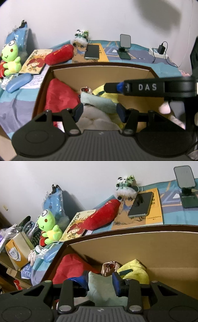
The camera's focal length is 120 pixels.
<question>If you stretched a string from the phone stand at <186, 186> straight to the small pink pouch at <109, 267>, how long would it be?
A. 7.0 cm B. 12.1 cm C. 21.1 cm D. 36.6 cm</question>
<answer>D.</answer>
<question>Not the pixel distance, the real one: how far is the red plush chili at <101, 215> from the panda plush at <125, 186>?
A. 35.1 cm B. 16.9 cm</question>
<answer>B.</answer>
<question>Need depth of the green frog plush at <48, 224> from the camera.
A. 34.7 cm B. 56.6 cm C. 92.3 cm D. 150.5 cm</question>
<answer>B.</answer>
